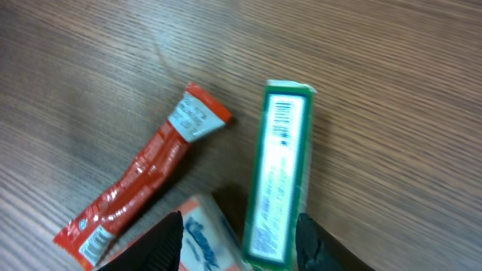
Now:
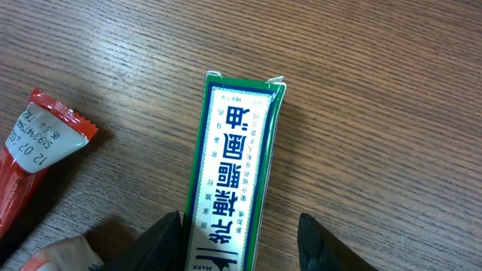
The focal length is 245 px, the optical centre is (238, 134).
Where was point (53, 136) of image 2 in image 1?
[203, 117]
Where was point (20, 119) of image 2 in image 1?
[182, 103]
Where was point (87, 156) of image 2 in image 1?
[218, 136]
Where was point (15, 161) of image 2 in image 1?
[177, 132]
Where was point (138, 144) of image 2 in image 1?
[256, 129]
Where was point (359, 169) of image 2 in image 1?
[445, 166]
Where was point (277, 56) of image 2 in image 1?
[375, 67]
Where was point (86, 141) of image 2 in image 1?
[222, 122]
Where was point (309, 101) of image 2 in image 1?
[401, 105]
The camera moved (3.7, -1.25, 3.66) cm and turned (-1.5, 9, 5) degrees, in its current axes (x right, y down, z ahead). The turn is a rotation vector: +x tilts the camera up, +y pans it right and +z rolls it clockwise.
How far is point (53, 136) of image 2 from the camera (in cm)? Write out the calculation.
Match in image 1: (203, 117)
Lens distortion: small
With the camera's turn undone = (203, 117) rotated by (1.5, -9, -5) degrees = (161, 115)
Disparity in x = 161 - 53 = 108 px
Pixels from centre = 161 - 238 = -77 px
Depth = (focal length · move right - pixels from centre · move ahead) / disparity = (245 · 3.7 - (-77) · 3.66) / 108 = (906.5 - (-281.82)) / 108 = 1188.32 / 108 = 11.0 cm
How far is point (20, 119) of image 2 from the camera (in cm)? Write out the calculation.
Match in image 1: (182, 103)
Lens distortion: small
With the camera's turn undone = (182, 103) rotated by (1.5, -9, -5) degrees = (136, 102)
Disparity in x = 136 - 20 = 116 px
Pixels from centre = 136 - 238 = -102 px
Depth = (focal length · move right - pixels from centre · move ahead) / disparity = (245 · 3.7 - (-102) · 3.66) / 116 = (906.5 - (-373.32)) / 116 = 1279.82 / 116 = 11.0 cm
